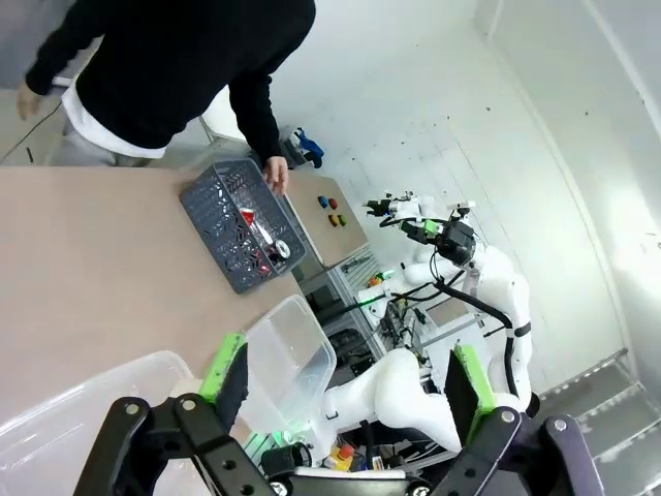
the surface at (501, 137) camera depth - 280.1 cm
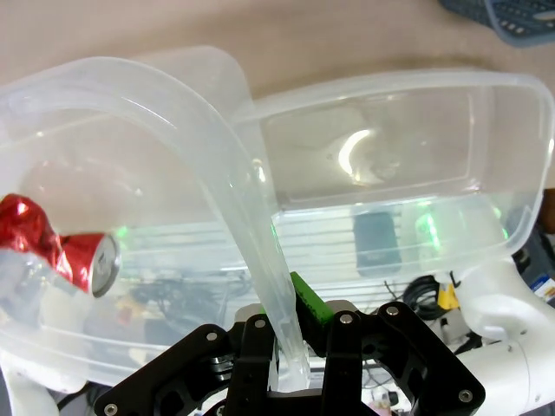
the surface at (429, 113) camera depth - 30.2 cm
